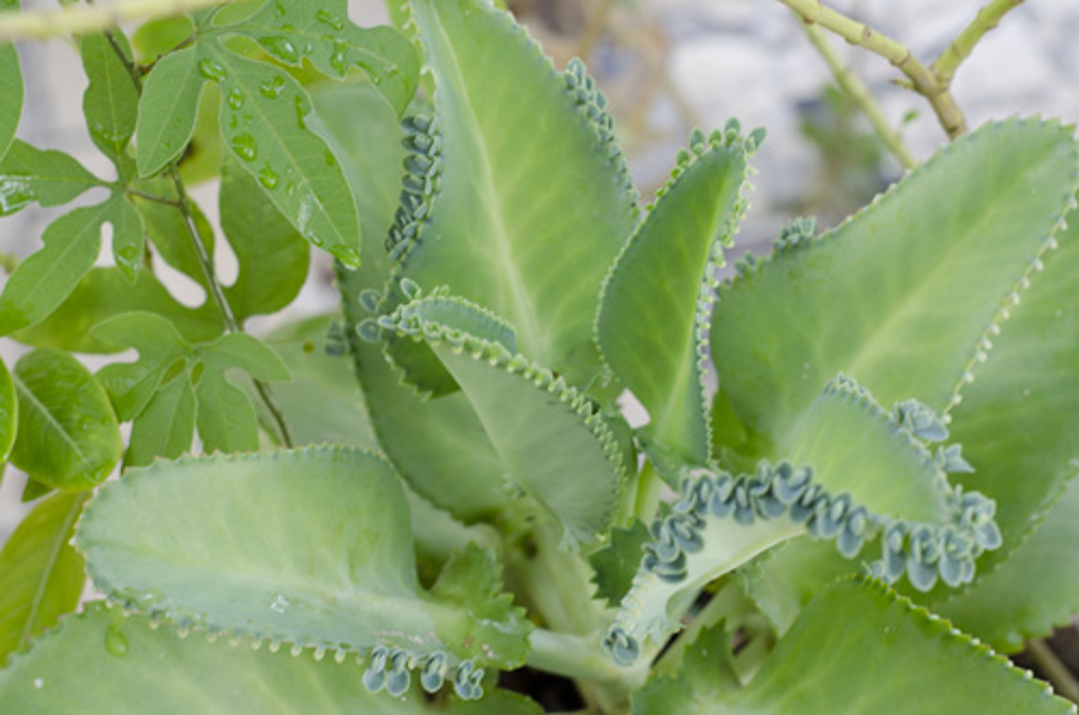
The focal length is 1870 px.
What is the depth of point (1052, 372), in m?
0.483
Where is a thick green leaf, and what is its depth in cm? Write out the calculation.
Position in the image: (292, 560)
Endpoints: (89, 508), (521, 616)
Size in the image = sqrt((521 - 89)^2 + (616 - 508)^2) = 445 px
Actual size ≈ 10.8 cm
Distance = focal length * actual size / size in the image = 1870 * 10.8 / 445 = 45.4 cm
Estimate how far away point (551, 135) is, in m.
0.475
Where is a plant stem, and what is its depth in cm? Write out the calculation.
Position in the image: (225, 301)
Endpoints: (169, 165), (290, 448)
Size in the image = sqrt((290 - 169)^2 + (448 - 165)^2) = 308 px
Actual size ≈ 8.6 cm
Distance = focal length * actual size / size in the image = 1870 * 8.6 / 308 = 52.2 cm
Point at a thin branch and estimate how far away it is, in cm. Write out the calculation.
Position in the image: (859, 96)
Endpoints: (806, 22), (913, 167)
Size in the image = sqrt((913 - 806)^2 + (167 - 22)^2) = 180 px
Actual size ≈ 5.8 cm
Distance = focal length * actual size / size in the image = 1870 * 5.8 / 180 = 60.3 cm
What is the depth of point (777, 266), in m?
0.484
